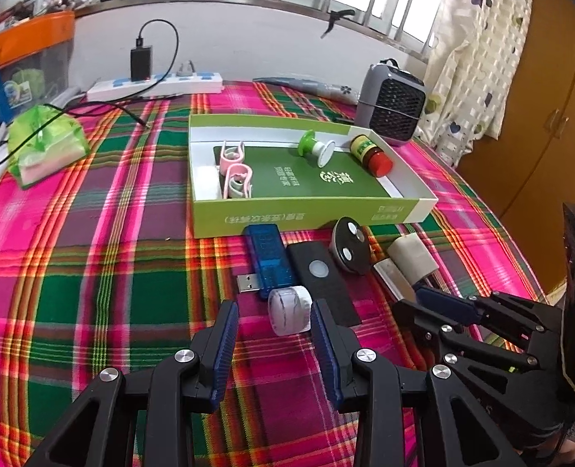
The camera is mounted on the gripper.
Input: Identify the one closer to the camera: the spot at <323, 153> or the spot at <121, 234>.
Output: The spot at <121, 234>
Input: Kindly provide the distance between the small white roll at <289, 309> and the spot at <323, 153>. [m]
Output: About 0.183 metres
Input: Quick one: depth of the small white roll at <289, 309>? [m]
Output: About 0.130 metres
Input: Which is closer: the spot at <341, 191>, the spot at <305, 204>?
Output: The spot at <305, 204>
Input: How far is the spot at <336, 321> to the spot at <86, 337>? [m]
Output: About 0.147 metres
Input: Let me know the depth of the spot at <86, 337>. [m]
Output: About 0.107 metres
